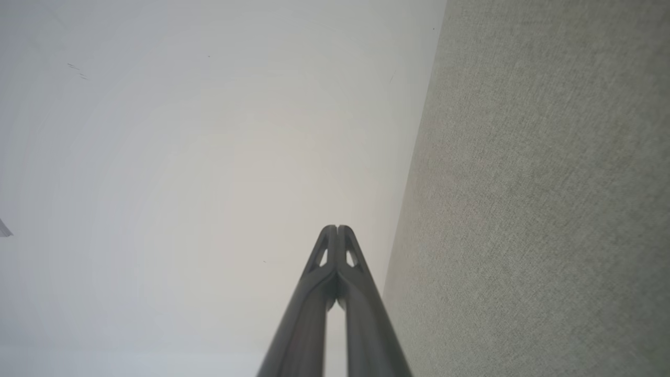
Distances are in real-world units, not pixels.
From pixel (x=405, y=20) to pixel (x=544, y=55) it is 39 centimetres.
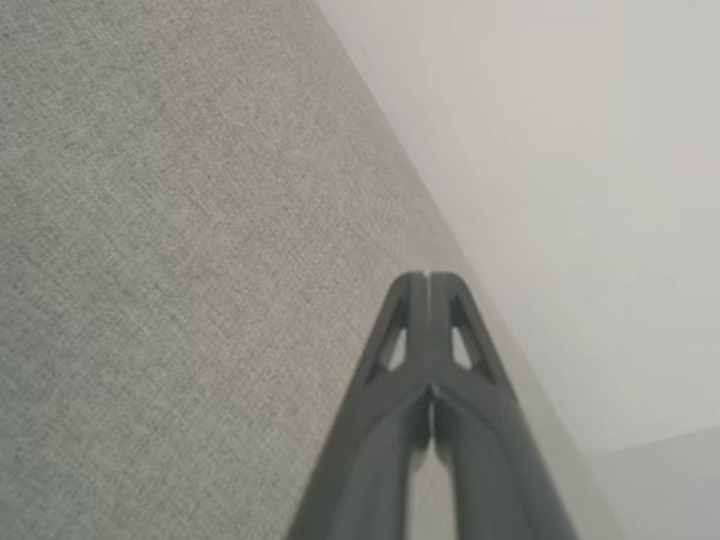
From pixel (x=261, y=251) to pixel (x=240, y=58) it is 10 centimetres.
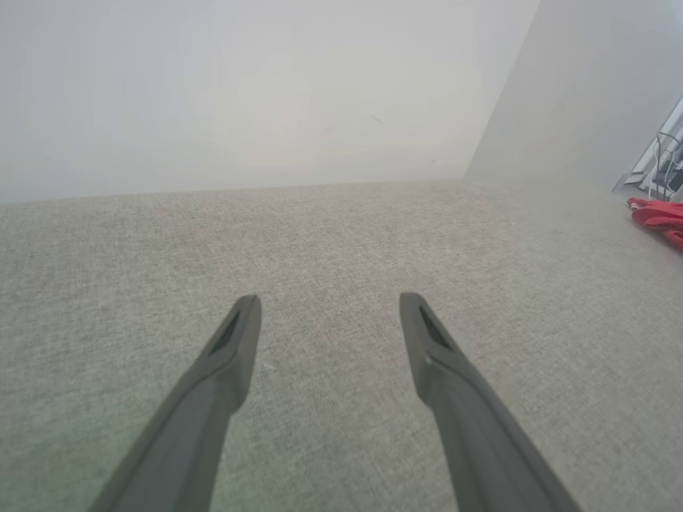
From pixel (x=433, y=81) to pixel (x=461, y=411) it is 54 centimetres.
